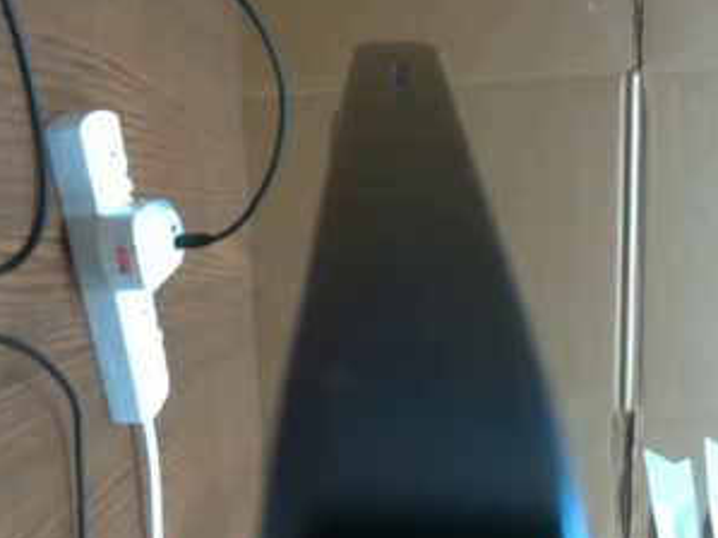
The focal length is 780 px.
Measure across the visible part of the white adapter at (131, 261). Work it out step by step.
True size ~ 20.2 cm
Opposite edges: (96, 111), (164, 401)
Apparent size = sqrt((164 - 96)**2 + (401 - 111)**2) = 298 px
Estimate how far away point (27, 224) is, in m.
0.437
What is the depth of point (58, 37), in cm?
47.7
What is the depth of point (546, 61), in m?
0.854
